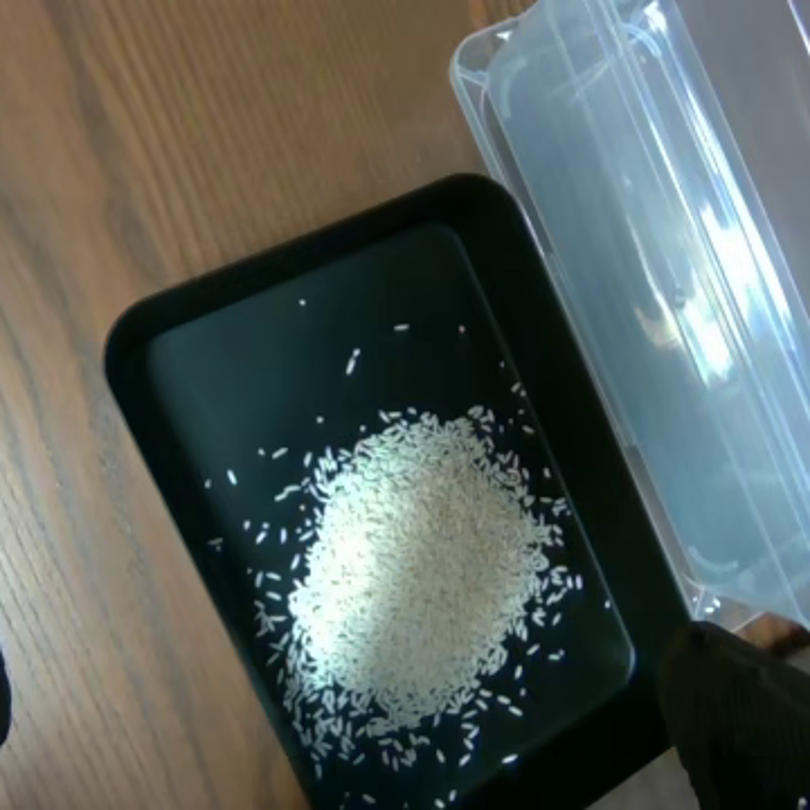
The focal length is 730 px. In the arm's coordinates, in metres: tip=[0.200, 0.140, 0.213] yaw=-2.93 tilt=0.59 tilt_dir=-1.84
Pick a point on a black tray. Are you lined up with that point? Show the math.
Black tray: pixel (230, 349)
Spot straight below the gripper: (174, 517)
Offset right in the image ≈ 0.022 m
Offset up in the image ≈ 0.070 m
Image right, in the arm's axes = (cos(yaw), sin(yaw)) = (cos(-2.93), sin(-2.93)) = (-0.978, -0.210)
Image up, in the arm's axes = (-sin(yaw), cos(yaw)) = (0.210, -0.978)
Move = offset right × image right + offset up × image up = 0.022 × (-0.978, -0.210) + 0.070 × (0.210, -0.978) = (-0.007, -0.073) m
New position = tip + move = (0.200, 0.140) + (-0.007, -0.073) = (0.193, 0.067) m
Length of the move = √((-0.007)² + (-0.073)²) = 0.073 m
Lined up (within 0.02 m)? 0.073 ≥ 0.02, so no
